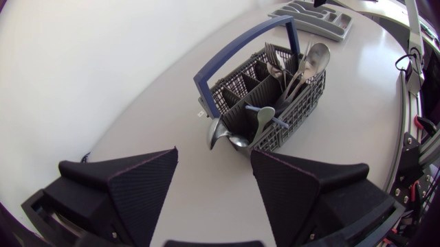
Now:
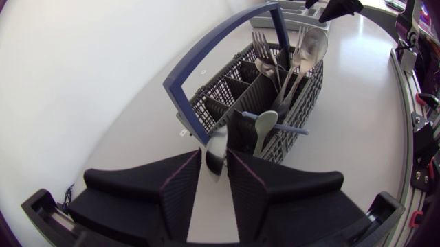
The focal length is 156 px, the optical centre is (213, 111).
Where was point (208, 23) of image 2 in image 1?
[233, 14]
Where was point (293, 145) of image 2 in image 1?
[291, 135]
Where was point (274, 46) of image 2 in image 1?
[287, 51]
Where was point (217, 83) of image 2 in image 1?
[234, 77]
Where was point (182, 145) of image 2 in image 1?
[197, 124]
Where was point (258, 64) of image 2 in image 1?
[268, 67]
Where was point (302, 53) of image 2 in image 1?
[306, 64]
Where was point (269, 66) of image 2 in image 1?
[277, 70]
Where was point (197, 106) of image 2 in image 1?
[216, 93]
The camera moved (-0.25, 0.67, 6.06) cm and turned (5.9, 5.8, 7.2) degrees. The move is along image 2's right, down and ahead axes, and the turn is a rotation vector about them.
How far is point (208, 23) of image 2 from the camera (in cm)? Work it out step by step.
Same point in image 1: (233, 14)
Lens distortion: too large to triangulate
Depth ≈ 80.4 cm
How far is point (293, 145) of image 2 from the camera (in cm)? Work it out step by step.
Same point in image 1: (291, 135)
Lens distortion: too large to triangulate
Depth ≈ 25.2 cm
